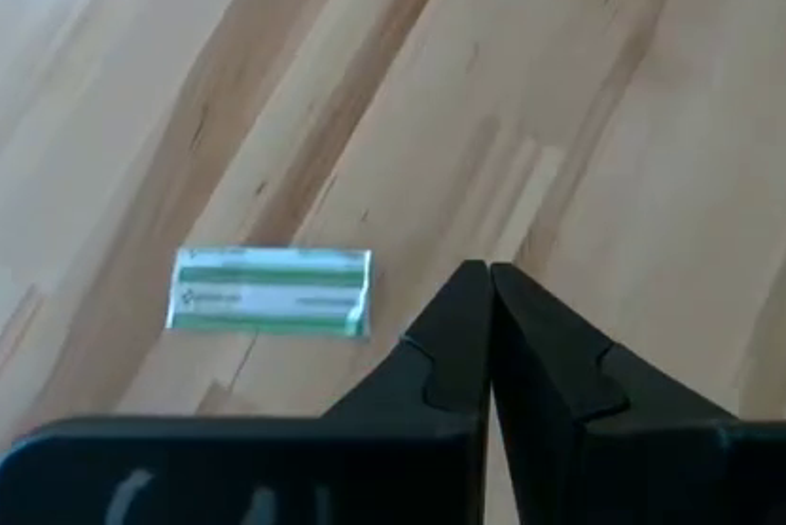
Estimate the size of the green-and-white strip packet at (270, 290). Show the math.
True size ≈ 9.0 cm
Edges: (168, 287), (369, 293)
Size in the image = √((369 − 168)² + (293 − 287)²) = 201 px
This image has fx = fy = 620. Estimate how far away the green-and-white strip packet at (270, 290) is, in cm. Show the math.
Depth = focal length × true size / size in the image = 620 × 9.0 / 201 = 27.8 cm
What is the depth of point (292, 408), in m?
0.251
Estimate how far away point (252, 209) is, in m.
0.272
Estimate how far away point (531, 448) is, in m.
0.077
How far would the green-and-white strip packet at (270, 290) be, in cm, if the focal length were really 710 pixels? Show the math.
Depth = focal length × true size / size in the image = 710 × 9.0 / 201 = 31.8 cm
